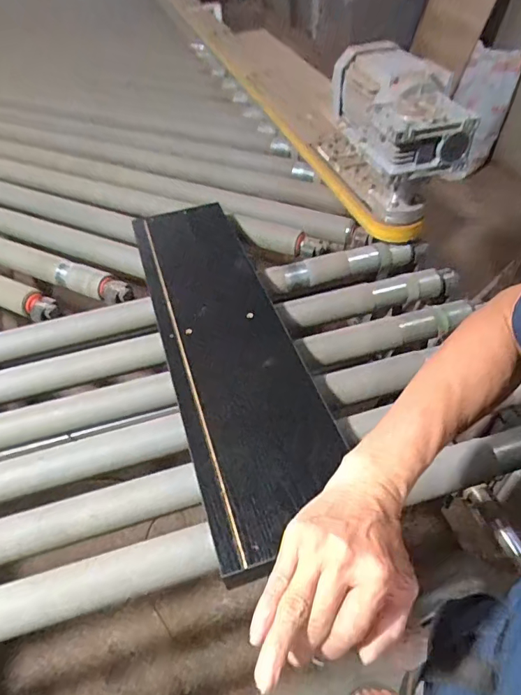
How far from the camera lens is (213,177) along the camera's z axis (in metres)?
1.112

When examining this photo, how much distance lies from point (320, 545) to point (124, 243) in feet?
2.493

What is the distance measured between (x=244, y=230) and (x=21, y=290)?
1.416ft

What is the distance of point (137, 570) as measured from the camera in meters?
0.518

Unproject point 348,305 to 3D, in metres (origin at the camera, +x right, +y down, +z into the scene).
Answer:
(0.152, -0.071, 0.813)

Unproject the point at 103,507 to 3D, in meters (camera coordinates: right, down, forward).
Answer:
(-0.186, 0.189, 0.560)

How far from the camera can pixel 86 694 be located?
118.8 cm

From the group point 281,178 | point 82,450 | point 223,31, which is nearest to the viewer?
point 82,450

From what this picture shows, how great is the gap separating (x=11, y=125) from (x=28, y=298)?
31.06 inches

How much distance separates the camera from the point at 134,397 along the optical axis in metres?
0.678

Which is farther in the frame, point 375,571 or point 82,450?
point 82,450

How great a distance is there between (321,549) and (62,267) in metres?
0.759

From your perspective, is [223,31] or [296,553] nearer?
[296,553]

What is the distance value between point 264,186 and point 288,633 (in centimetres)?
93.5

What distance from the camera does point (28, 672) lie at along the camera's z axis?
121.4cm

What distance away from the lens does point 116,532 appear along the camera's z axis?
559 millimetres

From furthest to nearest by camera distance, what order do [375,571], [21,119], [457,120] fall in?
[21,119]
[457,120]
[375,571]

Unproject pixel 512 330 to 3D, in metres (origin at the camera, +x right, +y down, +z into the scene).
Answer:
(0.221, -0.015, 0.415)

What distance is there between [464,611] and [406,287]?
1.689 ft

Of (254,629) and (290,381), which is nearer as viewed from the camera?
(254,629)

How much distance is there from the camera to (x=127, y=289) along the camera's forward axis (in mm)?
853

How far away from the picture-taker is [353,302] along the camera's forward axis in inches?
31.95

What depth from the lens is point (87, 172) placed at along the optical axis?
43.88 inches
